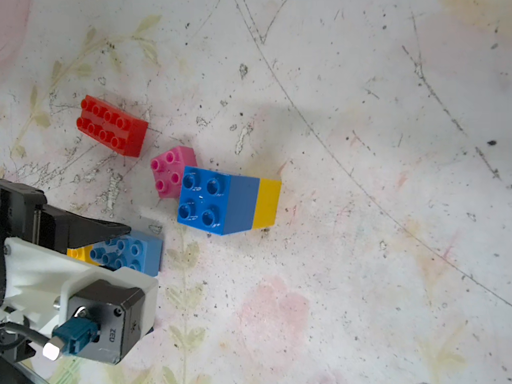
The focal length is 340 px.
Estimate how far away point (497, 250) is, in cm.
19.3
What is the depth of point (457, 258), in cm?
20.2
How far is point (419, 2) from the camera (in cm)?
20.5
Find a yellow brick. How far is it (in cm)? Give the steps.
Pixel: (269, 193)
Endpoints: (263, 227), (271, 180)
Apparent size = sqrt((271 - 263)^2 + (227 - 180)^2) = 48 px
Actual size: about 3.1 cm
Depth = focal length * actual size / apparent size = 340 * 3.1 / 48 = 22.0 cm
